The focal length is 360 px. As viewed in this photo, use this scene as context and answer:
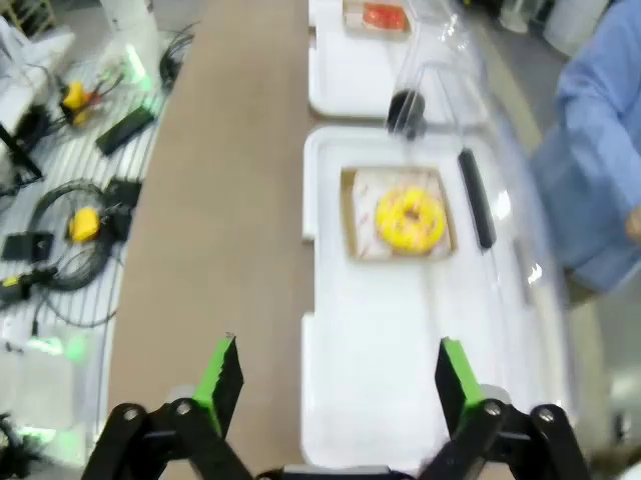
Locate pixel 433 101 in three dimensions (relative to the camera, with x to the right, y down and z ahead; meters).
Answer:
(0.179, -0.245, 0.556)

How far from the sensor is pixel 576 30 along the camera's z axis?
81.07 inches

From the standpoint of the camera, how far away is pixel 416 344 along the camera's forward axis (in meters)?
0.418

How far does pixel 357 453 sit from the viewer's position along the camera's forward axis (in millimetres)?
355

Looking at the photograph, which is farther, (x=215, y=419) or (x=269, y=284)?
(x=269, y=284)

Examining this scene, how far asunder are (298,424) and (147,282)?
25.9 cm

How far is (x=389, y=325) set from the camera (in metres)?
0.426

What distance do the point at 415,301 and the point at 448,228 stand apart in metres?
0.111

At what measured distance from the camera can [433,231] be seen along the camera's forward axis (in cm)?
45.3

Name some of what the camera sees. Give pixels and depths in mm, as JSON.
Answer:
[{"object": "yellow donut", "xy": [410, 219], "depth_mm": 460}]

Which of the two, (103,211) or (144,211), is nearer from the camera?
(144,211)

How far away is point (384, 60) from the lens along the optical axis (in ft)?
2.069

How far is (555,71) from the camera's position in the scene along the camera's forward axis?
7.232 feet

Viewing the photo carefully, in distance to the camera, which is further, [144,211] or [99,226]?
[99,226]

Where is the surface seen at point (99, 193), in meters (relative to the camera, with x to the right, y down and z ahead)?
(-0.454, -0.109, 0.628)

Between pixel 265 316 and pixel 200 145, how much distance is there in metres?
0.289

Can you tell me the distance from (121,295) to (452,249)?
0.438 m

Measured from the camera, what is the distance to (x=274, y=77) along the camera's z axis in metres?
0.599
